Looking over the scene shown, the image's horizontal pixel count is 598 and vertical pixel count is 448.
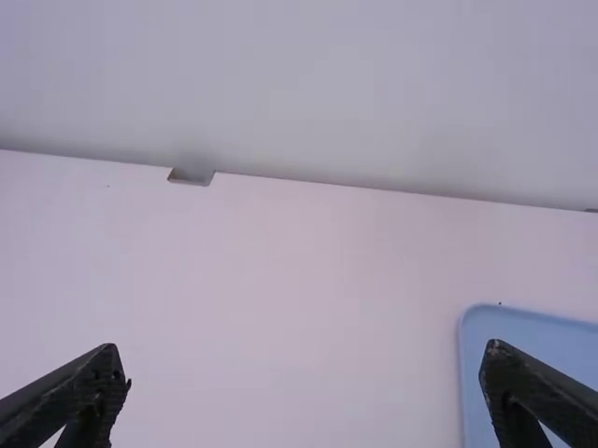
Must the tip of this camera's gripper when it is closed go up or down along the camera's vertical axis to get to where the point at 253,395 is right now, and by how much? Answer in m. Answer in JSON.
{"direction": "down", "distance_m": 0.121}

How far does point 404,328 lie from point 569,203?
0.330 metres

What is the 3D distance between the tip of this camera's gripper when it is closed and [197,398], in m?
0.289

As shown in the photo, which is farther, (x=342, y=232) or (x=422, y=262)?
(x=342, y=232)

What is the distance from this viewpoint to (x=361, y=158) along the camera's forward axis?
51.2 cm

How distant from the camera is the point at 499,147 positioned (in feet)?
1.519

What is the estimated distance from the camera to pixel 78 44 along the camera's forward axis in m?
0.450

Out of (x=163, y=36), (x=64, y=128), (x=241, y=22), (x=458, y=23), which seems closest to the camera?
(x=458, y=23)

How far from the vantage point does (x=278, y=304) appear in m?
0.401

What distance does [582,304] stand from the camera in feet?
1.314

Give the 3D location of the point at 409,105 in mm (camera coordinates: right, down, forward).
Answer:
(132, -148, 441)

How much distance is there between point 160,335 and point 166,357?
26 millimetres

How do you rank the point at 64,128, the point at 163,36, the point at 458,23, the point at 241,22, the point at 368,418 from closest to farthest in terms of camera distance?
1. the point at 368,418
2. the point at 458,23
3. the point at 241,22
4. the point at 163,36
5. the point at 64,128

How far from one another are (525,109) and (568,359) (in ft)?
0.904

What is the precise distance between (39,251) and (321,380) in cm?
37.4

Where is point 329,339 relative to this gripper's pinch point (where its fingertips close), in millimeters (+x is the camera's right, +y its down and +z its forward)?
(29, 79, 281)

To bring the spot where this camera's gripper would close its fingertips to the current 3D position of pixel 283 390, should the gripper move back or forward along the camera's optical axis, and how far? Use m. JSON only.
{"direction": "forward", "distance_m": 0.248}

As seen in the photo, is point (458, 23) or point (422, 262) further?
point (422, 262)

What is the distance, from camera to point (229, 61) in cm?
43.5

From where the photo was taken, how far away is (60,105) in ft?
1.728

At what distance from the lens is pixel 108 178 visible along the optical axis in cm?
53.4

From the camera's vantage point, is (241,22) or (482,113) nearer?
(241,22)

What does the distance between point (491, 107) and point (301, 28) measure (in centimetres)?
23.7

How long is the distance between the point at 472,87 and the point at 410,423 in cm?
35.9

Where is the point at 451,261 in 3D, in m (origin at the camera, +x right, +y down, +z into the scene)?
(0.182, 0.040, 0.440)

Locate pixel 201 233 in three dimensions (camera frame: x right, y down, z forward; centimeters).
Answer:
(-12.6, 0.7, 46.7)

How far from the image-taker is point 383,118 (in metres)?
0.459
